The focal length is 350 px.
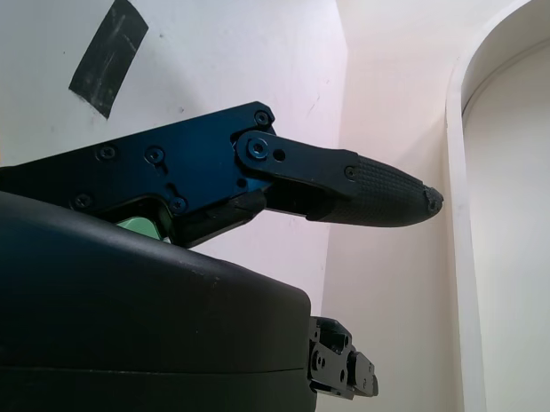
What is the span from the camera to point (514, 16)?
65.3 cm

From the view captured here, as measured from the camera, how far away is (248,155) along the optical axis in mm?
88

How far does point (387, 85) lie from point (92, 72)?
2.554 ft

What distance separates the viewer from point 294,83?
0.56 m

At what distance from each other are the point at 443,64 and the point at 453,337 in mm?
614

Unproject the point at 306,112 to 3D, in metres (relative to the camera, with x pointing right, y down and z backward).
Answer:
(0.057, -0.166, -0.618)

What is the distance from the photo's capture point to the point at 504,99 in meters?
0.71

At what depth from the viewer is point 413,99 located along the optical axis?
811 mm

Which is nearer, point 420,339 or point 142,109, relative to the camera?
point 142,109

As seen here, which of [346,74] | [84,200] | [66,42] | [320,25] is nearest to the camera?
[84,200]

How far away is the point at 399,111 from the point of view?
0.82 meters

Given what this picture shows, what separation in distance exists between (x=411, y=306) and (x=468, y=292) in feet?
0.41

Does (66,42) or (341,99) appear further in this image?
(341,99)

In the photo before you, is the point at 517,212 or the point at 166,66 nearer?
the point at 166,66

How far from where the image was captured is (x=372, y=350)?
0.60 metres

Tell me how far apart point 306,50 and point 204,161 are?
0.60m

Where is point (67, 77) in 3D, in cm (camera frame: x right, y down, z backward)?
(-11.8, -7.3, -20.0)

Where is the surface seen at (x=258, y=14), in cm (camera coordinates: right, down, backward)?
(-2.1, -24.4, -44.3)

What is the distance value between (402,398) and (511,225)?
0.36 metres

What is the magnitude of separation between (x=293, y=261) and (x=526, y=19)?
65.4 cm

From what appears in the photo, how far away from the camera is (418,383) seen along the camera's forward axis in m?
0.55

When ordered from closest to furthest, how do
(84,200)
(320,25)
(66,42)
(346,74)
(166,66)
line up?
(84,200) < (66,42) < (166,66) < (320,25) < (346,74)

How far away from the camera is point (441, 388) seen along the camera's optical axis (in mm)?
537
